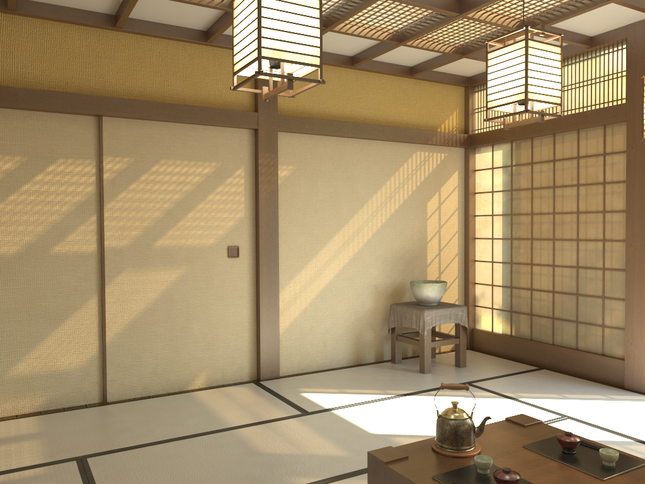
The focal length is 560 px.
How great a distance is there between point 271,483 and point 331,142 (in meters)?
3.28

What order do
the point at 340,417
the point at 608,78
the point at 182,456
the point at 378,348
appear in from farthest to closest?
the point at 378,348
the point at 608,78
the point at 340,417
the point at 182,456

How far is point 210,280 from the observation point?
15.7 ft

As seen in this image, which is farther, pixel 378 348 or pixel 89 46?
pixel 378 348

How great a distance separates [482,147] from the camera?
609 cm

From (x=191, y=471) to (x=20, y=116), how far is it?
2.81 meters

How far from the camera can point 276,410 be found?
163 inches

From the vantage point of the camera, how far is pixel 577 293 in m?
5.09

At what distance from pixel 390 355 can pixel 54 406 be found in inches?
123

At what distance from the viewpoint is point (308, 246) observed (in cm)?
524

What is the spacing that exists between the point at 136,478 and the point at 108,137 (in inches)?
101

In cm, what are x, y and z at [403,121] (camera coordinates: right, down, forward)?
(84, -124, 577)

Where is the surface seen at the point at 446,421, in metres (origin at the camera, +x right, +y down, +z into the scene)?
(0.56, 0.80, 2.50)

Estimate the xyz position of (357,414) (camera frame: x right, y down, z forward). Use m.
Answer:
(0.25, 1.24, 4.03)

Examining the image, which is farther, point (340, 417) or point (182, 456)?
point (340, 417)

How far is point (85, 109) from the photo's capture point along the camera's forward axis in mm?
4198

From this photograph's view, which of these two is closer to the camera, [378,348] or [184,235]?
[184,235]

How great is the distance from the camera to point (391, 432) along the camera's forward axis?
367 centimetres

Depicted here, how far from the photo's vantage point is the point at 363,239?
5.55 metres

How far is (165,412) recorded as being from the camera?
4103 mm

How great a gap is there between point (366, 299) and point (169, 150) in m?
2.37

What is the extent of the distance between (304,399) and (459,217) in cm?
286

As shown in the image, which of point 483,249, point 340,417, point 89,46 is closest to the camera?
point 340,417
